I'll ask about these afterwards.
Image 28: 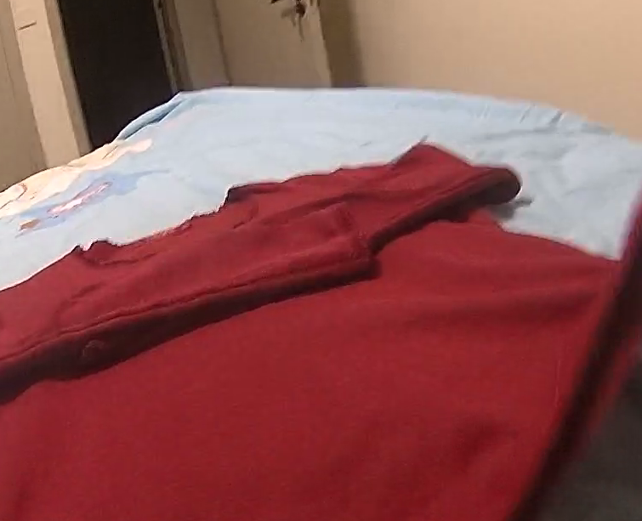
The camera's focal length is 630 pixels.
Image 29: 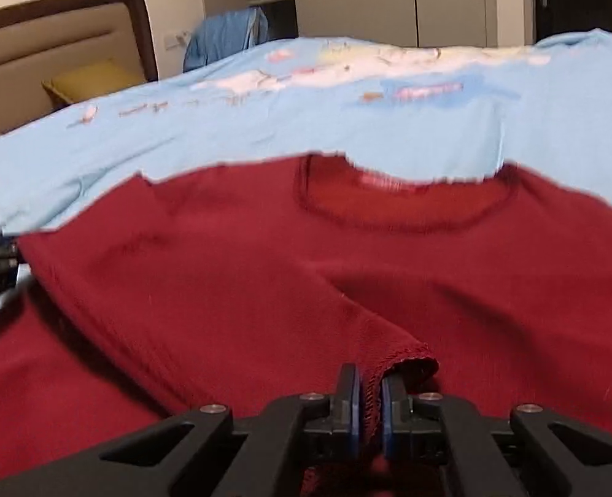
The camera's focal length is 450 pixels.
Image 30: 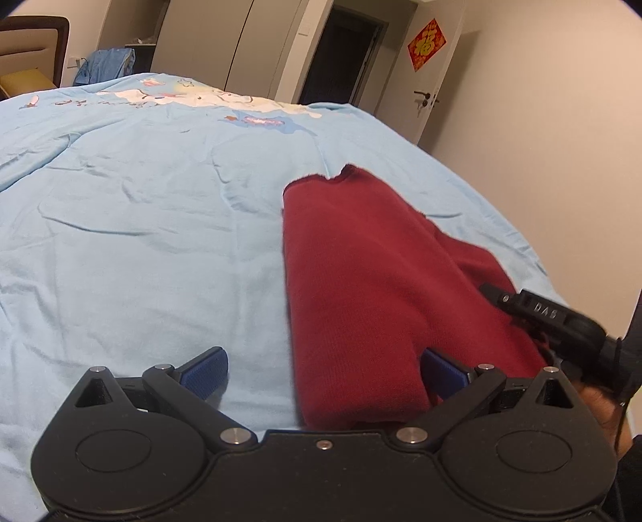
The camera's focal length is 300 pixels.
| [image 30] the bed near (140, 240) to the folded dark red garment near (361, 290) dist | 0.180 m. |
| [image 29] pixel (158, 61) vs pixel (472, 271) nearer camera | Pixel (472, 271). |
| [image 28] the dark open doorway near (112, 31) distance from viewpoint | 4.273 m. |
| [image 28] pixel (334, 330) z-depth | 0.318 m. |
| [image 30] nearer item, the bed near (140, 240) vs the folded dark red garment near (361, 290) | The folded dark red garment. |
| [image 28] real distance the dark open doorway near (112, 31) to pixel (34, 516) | 4.656 m. |
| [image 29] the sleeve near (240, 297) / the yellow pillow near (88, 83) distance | 1.860 m. |
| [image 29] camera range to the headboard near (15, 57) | 1.477 m. |
